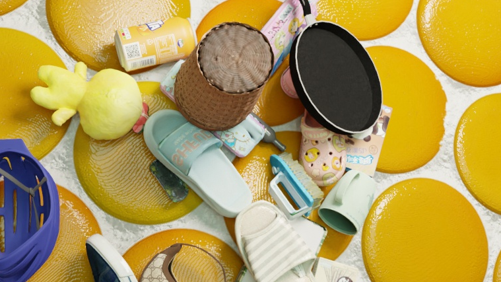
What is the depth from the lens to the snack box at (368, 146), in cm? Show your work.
Edge pixels: (383, 105), (364, 172)
Actual span parallel to the image plane: about 14.0 cm
Span in pixels = sqrt((383 - 364)^2 + (172 - 105)^2) = 70 px
Focal length: about 610 px
Distance = focal length * actual span / span in pixels = 610 * 14.0 / 70 = 122.0 cm
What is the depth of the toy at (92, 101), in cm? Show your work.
Edge pixels: (37, 71), (142, 110)
Actual span parallel to the image plane: about 19.9 cm
Span in pixels = sqrt((142 - 37)^2 + (110 - 71)^2) = 112 px
Distance = focal length * actual span / span in pixels = 610 * 19.9 / 112 = 108.4 cm
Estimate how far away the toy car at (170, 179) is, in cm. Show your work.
Edge pixels: (150, 164), (185, 198)
Actual span parallel to the image plane: about 8.9 cm
Span in pixels = sqrt((185 - 150)^2 + (198 - 164)^2) = 49 px
Distance = focal length * actual span / span in pixels = 610 * 8.9 / 49 = 110.8 cm
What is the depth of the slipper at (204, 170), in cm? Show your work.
Edge pixels: (149, 115), (248, 205)
Actual span parallel to the image plane: about 24.1 cm
Span in pixels = sqrt((248 - 149)^2 + (205 - 115)^2) = 134 px
Distance = focal length * actual span / span in pixels = 610 * 24.1 / 134 = 109.7 cm
